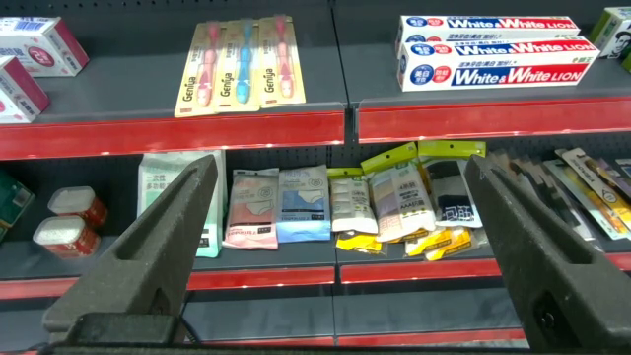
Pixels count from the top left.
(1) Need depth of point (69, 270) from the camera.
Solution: 68.7 cm
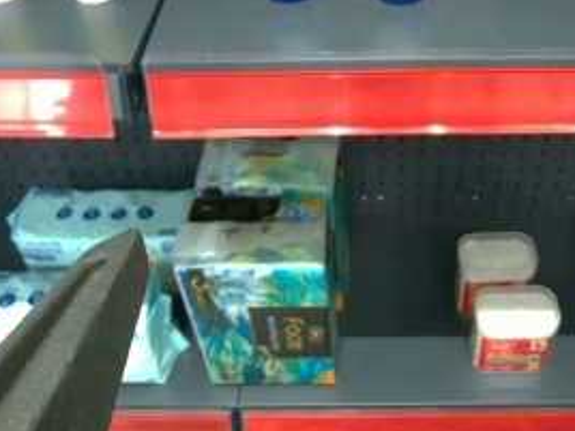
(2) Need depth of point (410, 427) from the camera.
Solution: 67.8 cm
